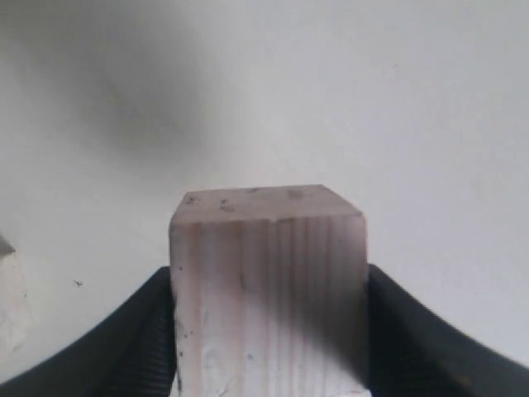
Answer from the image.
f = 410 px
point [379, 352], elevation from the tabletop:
10.6 cm
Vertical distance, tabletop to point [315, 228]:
10.1 cm
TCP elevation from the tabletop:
7.7 cm
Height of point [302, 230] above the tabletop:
10.1 cm
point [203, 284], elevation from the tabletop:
10.2 cm
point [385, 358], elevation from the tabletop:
11.0 cm
